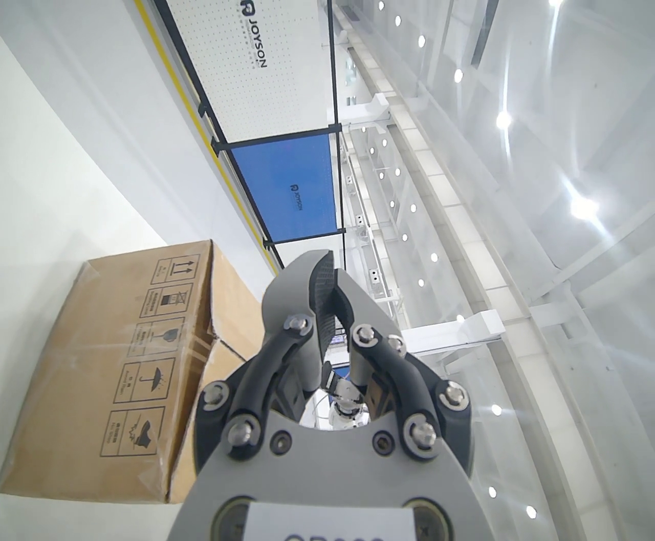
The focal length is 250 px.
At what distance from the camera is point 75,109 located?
2.942ft

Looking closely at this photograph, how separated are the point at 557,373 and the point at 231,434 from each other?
6.547 metres

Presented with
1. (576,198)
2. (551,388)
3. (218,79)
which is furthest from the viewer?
(551,388)

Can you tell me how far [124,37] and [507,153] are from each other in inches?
226.32

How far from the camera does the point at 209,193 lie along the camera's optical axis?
199.8 cm

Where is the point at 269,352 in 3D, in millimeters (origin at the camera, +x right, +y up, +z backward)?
(-22, -28, -83)

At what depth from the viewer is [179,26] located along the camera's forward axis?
1.469 meters

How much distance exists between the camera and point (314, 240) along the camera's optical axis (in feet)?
11.426

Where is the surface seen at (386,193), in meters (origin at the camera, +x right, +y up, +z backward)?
(1.654, 2.463, -7.818)

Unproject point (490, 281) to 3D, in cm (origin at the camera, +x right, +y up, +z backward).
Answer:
(344.9, -24.9, -534.9)

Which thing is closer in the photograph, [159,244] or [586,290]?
[159,244]

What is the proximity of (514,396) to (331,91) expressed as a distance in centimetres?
649.9

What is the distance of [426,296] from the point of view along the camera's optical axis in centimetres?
685.4

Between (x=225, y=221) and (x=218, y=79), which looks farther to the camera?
(x=225, y=221)

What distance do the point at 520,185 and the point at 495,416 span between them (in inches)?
194.61

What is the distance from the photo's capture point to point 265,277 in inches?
127.24

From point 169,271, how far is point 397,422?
10.73 inches

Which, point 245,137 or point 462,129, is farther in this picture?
point 462,129

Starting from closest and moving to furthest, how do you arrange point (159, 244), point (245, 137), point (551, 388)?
point (159, 244), point (245, 137), point (551, 388)

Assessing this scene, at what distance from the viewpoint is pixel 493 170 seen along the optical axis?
5077 mm

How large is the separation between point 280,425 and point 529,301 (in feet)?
21.887

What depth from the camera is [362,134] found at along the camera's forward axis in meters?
7.742

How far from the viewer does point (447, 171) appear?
6.241 m
